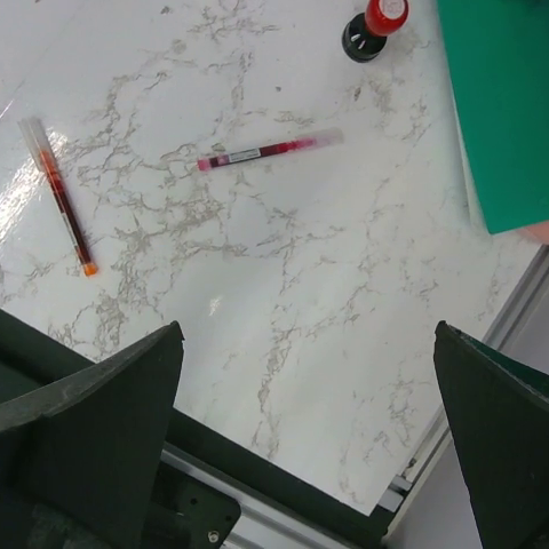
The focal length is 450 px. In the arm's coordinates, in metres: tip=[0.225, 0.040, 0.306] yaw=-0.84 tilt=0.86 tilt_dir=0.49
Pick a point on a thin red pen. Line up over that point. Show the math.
Thin red pen: at (31, 126)
Spot straight below the gripper: (230, 286)
Gap right in the picture ≈ -0.166 m
Gap up in the picture ≈ 0.142 m
Picture right, in the arm's axes = (cos(yaw), sin(yaw)) = (cos(-0.84), sin(-0.84)) = (0.667, -0.745)
Picture up, in the arm's axes = (-sin(yaw), cos(yaw)) = (0.745, 0.667)
Move = gap right * picture right + gap up * picture up = -0.166 * (0.667, -0.745) + 0.142 * (0.745, 0.667) = (-0.005, 0.218) m
Goal = tip + move = (0.225, 0.040) + (-0.005, 0.218) = (0.220, 0.258) m
Distance to move = sqrt((-0.005)^2 + 0.218^2) = 0.218 m
Lined up already (within 0.02 m)? 0.218 >= 0.02, so no
